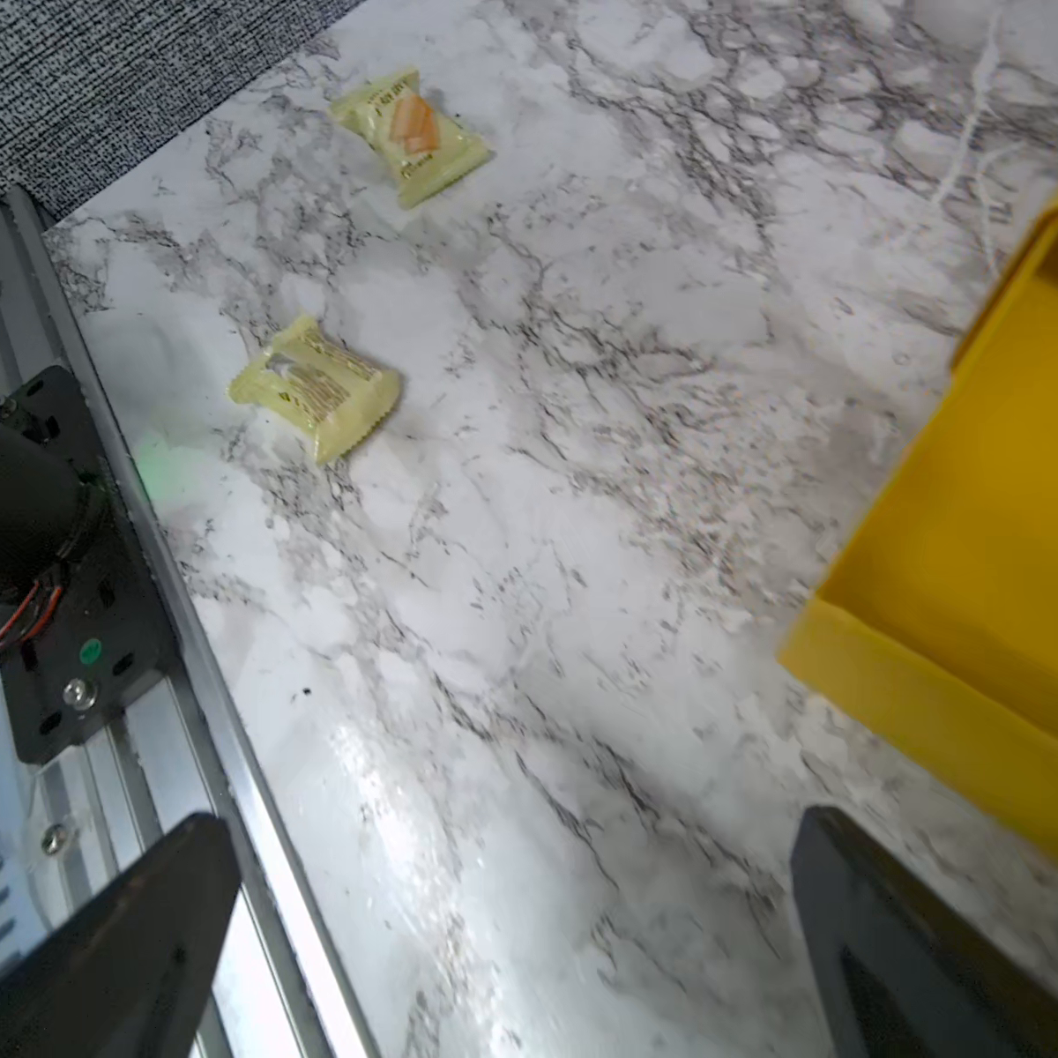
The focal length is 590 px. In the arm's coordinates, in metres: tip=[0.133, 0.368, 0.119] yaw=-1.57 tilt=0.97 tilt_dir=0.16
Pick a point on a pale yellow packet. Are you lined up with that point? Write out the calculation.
Pale yellow packet: at (307, 380)
Going straight down, the gripper lands at: (591, 852)
Offset right in the picture ≈ -0.113 m
Offset up in the picture ≈ 0.172 m
Picture right, in the arm's axes = (cos(yaw), sin(yaw)) = (cos(-1.57), sin(-1.57)) = (0.001, -1.000)
Picture up, in the arm's axes = (-sin(yaw), cos(yaw)) = (1.000, 0.001)
Move = offset right × picture right + offset up × picture up = -0.113 × (0.001, -1.000) + 0.172 × (1.000, 0.001) = (0.172, 0.113) m
Goal = tip + move = (0.133, 0.368) + (0.172, 0.113) = (0.305, 0.481) m
Distance to move = √(0.172² + 0.113²) = 0.206 m
Lined up (within 0.02 m)? 0.206 ≥ 0.02, so no
